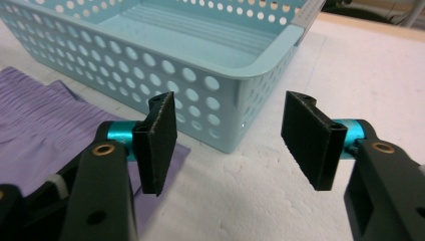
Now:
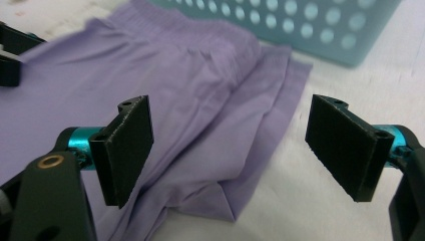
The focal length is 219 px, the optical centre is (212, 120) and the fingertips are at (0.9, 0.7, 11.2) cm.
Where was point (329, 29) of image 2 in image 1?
[196, 121]
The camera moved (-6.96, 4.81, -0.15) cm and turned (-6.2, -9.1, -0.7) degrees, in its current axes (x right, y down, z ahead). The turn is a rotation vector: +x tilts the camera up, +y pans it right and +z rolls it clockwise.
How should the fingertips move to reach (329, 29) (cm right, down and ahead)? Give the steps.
In image 1: (196, 121)
Lens distortion: small
Corrected for the turn = (196, 121) rotated by (6.2, 9.1, 0.7) degrees = (231, 97)
Parallax in x = 231 - 329 = -98 px
Pixels from centre = 231 - 212 = 19 px
Depth = (focal length * move right - pixels from centre * move ahead) / parallax = (219 * (-6.96) - 19 * (-0.15)) / (-98) = (-1524.24 - (-2.85)) / (-98) = -1521.39 / (-98) = 15.5 cm
Right of the camera = (x - centre x) * depth / focal length = (329 - 212) * 15.5 / 219 = 8.3 cm
Down from the camera = (y - centre y) * depth / focal length = (29 - 120) * 15.5 / 219 = -6.4 cm
Offset = (right, down, depth) - fingertips = (8.3, -6.4, 15.5) - (0.9, 0.7, 11.2) = (7.4, -7.1, 4.3) cm
Between the fingers? no
